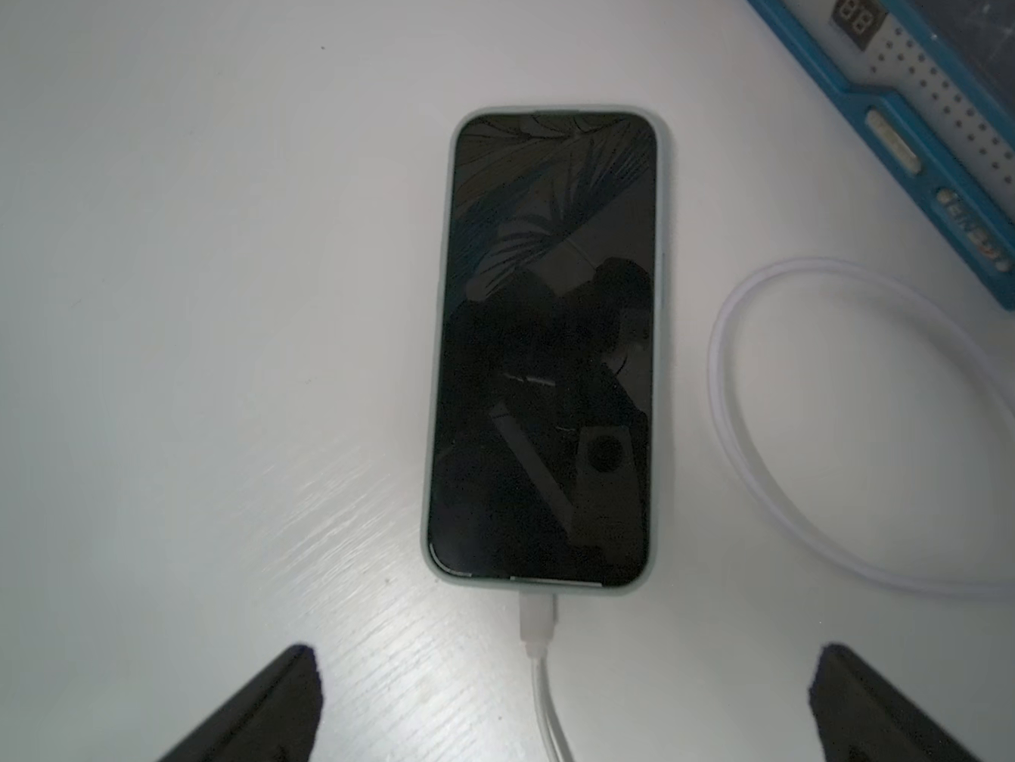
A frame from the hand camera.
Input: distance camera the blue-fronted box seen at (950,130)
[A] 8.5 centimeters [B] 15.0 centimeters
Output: B
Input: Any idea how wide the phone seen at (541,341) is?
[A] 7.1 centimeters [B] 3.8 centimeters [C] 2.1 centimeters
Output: A
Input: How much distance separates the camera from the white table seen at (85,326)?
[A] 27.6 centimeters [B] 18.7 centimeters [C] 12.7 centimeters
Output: B
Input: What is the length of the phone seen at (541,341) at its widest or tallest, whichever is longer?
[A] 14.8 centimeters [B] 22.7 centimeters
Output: A
